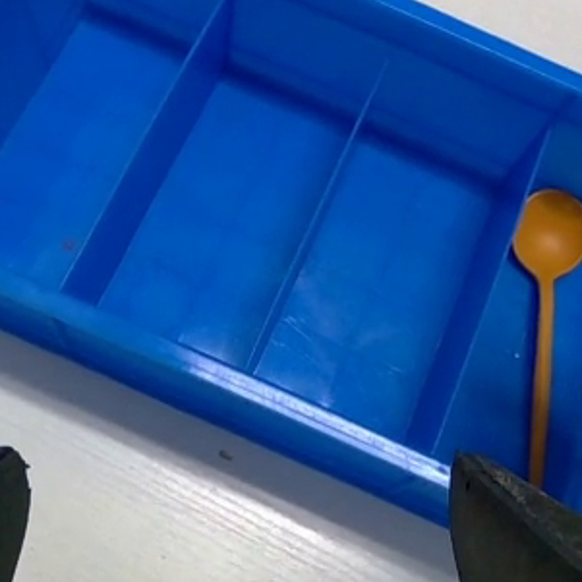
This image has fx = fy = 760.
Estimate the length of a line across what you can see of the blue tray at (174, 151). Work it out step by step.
Physical span ≈ 20.1 cm
Edges: (222, 424), (410, 1)
Apparent span = √((410 − 222)² + (424 − 1)²) = 463 px
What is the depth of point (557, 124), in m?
0.35
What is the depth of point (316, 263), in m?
0.38
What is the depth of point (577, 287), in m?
0.39
